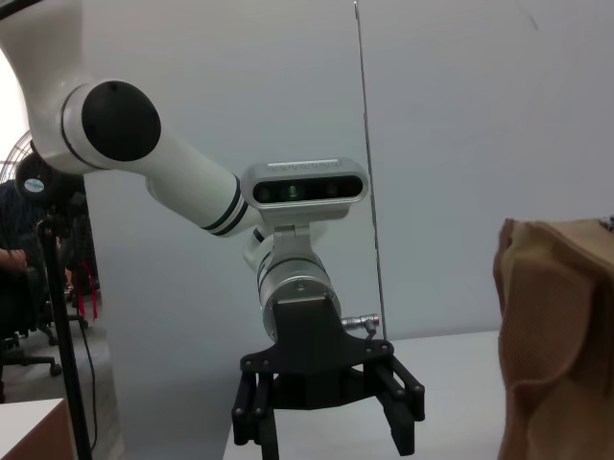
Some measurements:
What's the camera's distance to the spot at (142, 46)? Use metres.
0.780 m
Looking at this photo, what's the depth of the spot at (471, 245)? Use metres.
0.843 m
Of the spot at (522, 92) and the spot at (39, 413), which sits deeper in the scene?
The spot at (39, 413)
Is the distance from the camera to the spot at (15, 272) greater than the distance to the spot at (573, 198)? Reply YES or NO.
YES
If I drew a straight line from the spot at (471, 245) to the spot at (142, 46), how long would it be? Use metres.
0.533 m
